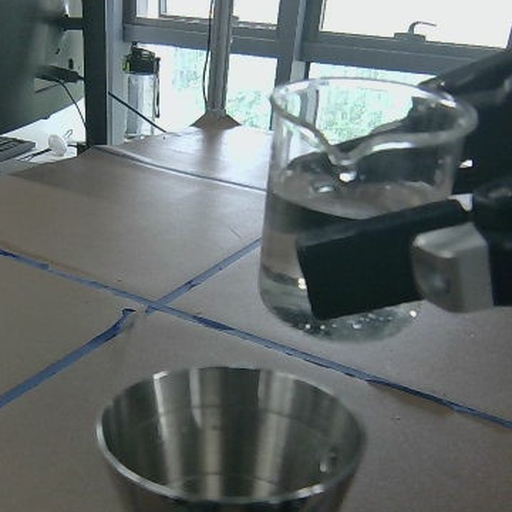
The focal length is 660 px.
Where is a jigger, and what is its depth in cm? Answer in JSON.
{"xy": [233, 462], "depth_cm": 15.0}
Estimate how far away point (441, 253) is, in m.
0.145
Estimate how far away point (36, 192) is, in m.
0.869
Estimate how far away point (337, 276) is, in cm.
16.6
